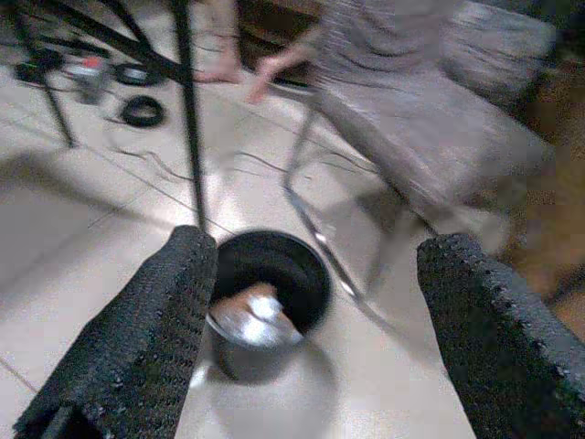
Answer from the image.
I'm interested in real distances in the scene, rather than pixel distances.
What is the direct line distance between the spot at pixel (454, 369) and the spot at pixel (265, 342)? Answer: 69.9 cm.
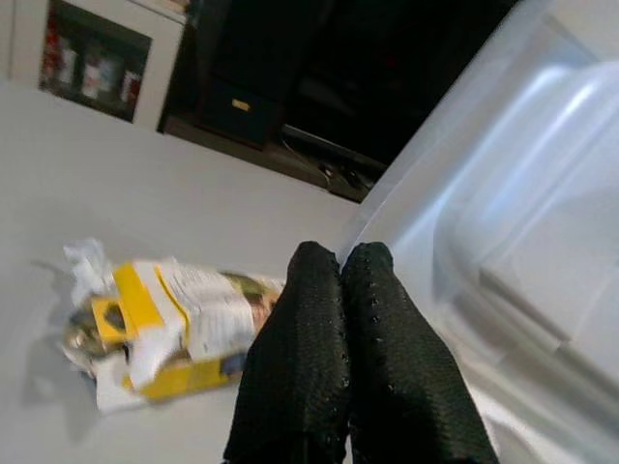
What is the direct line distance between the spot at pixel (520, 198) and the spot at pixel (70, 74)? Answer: 119.9 cm.
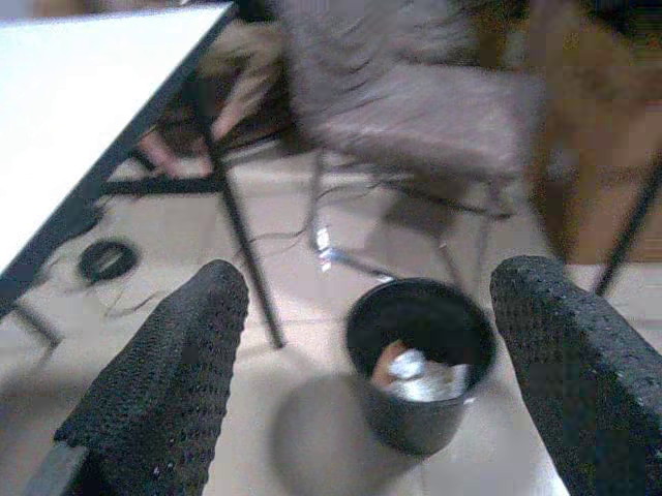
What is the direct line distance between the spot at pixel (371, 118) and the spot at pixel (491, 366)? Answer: 51.8 cm.
